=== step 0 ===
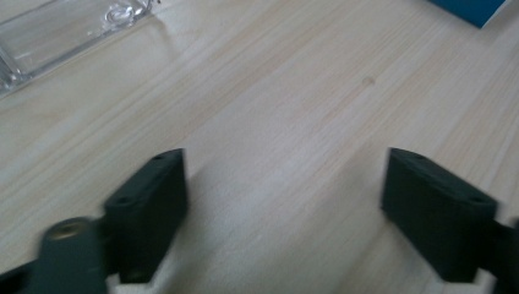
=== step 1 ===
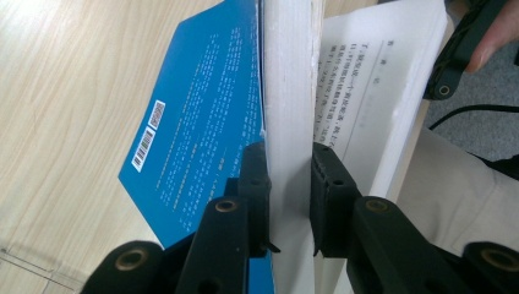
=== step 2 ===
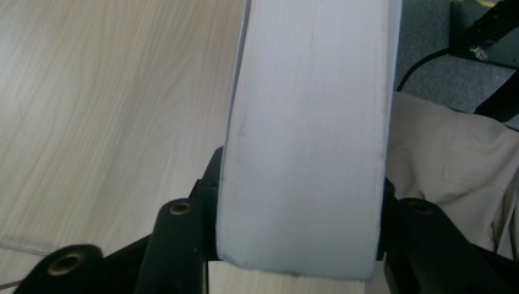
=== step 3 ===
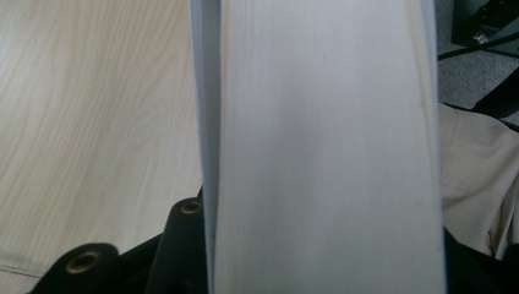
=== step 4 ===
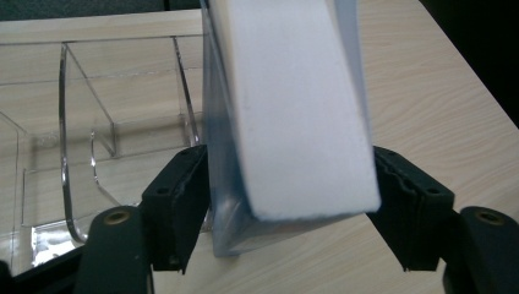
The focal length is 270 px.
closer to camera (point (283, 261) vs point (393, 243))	point (393, 243)
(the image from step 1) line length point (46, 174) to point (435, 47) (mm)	371
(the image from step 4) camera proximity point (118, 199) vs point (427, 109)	point (118, 199)
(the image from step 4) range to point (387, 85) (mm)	419
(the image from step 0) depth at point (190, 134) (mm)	118
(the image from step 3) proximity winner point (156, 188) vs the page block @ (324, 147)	page block @ (324, 147)
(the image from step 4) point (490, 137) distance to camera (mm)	424
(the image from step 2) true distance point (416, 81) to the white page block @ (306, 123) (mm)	1292
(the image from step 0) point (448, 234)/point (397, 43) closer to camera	point (448, 234)
